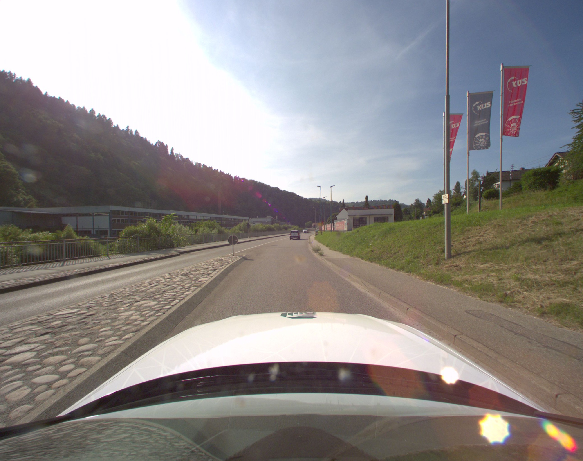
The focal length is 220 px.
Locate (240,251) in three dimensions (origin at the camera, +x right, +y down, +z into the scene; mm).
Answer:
(-4522, 1825, 17742)

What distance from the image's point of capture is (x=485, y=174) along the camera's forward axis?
208 feet

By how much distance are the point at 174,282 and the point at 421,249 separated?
7928 mm

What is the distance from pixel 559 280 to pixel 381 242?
709cm

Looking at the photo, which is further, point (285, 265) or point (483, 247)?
point (285, 265)

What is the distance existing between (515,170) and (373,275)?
89940mm

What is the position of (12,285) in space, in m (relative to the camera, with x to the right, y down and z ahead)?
(-9.44, 1.86, 7.27)

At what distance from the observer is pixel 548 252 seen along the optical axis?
4.40m

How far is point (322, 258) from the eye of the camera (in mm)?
10959

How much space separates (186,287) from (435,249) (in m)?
7.45

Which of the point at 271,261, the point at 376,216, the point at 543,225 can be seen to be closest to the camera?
the point at 543,225

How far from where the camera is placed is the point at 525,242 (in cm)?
507

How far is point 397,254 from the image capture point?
27.2 feet

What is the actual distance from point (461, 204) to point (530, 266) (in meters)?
87.5

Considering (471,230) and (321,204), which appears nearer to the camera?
(471,230)

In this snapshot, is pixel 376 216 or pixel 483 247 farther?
pixel 376 216

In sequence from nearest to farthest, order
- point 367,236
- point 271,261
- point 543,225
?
1. point 543,225
2. point 271,261
3. point 367,236

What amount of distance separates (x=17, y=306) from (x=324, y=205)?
35.6 meters

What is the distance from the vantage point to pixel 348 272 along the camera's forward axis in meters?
7.14

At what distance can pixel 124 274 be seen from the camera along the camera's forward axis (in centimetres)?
938

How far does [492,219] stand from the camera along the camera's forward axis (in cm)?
708

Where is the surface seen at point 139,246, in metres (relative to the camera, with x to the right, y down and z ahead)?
(-12.35, 1.35, 17.23)

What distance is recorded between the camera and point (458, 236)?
7.11 metres
